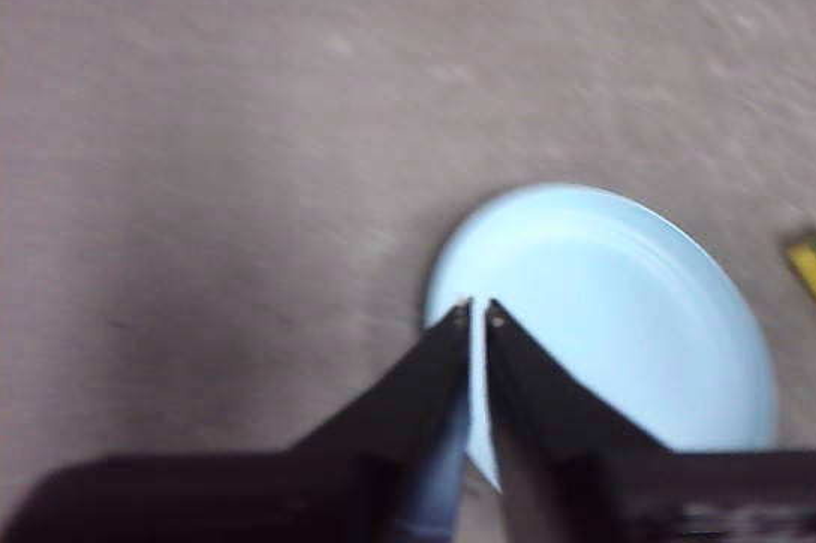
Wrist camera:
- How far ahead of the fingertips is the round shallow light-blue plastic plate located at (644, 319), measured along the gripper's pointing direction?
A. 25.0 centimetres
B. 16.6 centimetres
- A
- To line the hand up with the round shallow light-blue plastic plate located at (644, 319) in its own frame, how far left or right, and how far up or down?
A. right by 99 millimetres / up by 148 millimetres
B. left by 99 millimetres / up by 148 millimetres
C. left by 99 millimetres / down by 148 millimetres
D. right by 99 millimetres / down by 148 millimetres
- D
